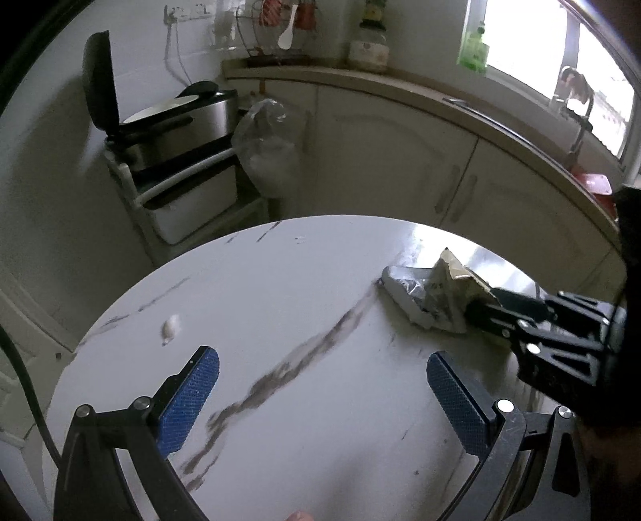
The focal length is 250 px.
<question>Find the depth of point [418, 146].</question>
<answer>about 487 millimeters</answer>
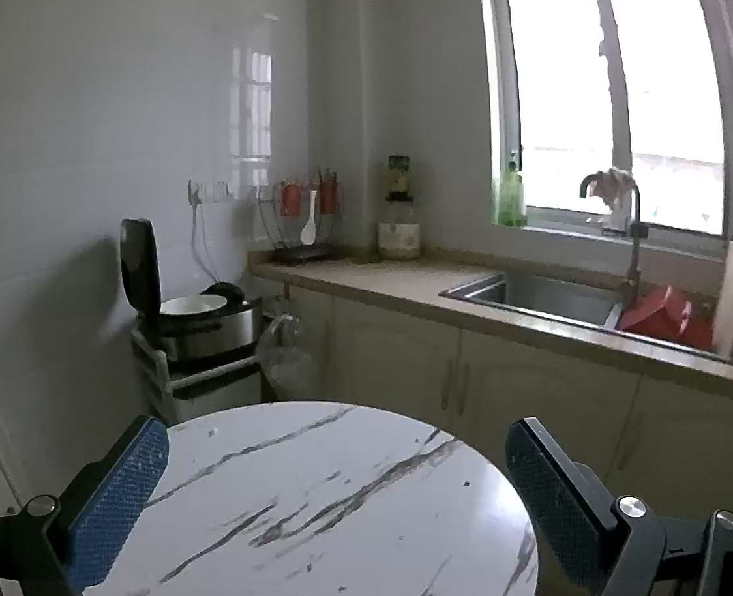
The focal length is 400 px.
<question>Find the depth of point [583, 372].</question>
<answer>about 715 millimeters</answer>
